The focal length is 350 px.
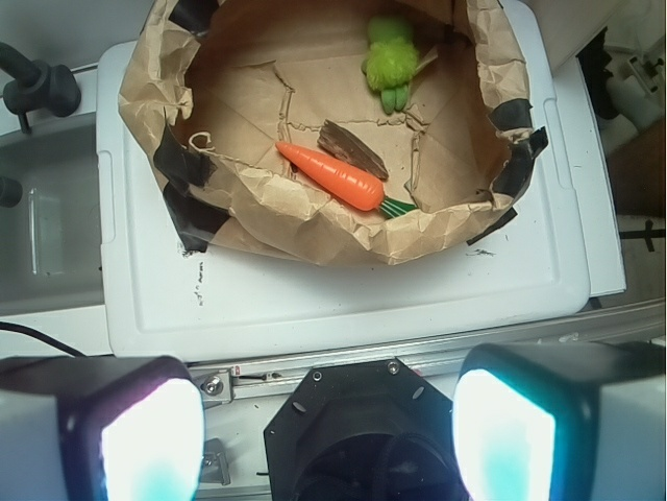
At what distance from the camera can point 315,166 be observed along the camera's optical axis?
0.285 meters

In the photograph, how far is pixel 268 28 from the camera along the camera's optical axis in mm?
290

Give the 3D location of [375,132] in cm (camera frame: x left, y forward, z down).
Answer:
(-5.2, 30.0, -10.8)

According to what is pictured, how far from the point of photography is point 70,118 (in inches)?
13.01

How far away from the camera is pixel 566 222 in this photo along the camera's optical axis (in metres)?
0.303

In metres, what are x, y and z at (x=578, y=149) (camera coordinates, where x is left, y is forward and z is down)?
(-0.250, 0.309, -0.101)

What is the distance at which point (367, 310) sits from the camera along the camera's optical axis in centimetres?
29.9

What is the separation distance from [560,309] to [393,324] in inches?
6.04

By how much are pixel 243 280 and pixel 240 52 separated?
20.4 centimetres

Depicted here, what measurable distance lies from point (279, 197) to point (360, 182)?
0.346 feet

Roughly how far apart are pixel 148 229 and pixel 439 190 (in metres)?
0.259

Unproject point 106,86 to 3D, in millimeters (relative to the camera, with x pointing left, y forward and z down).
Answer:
(203, 316, -164)

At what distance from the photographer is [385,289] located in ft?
0.983

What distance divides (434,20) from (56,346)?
460mm

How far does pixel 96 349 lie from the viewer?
1.046 ft

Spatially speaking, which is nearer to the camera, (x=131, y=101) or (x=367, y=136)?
(x=131, y=101)

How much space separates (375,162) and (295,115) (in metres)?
0.083

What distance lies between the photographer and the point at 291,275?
0.987ft

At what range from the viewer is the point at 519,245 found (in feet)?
0.995

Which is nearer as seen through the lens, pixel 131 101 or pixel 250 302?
pixel 131 101

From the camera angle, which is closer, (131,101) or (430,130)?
(131,101)
